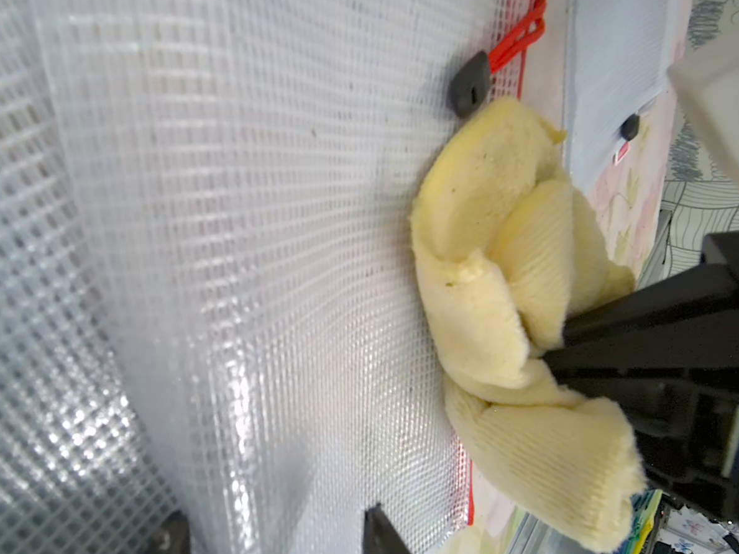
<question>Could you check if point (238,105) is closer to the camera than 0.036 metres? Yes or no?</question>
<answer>no</answer>
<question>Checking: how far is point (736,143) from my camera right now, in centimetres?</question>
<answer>12 centimetres</answer>
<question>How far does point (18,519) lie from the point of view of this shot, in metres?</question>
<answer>0.06 metres</answer>
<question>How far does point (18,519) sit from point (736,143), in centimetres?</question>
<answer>17 centimetres</answer>
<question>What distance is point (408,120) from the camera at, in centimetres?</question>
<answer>13 centimetres</answer>
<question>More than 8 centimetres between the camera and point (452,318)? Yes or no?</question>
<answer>yes</answer>
